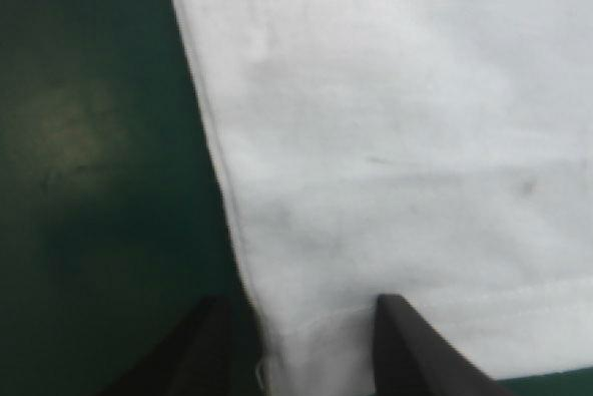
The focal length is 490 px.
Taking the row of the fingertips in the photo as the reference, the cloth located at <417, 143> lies above it.
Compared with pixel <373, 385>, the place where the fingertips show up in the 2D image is higher.
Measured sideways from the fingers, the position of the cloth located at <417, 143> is 2.4cm right.
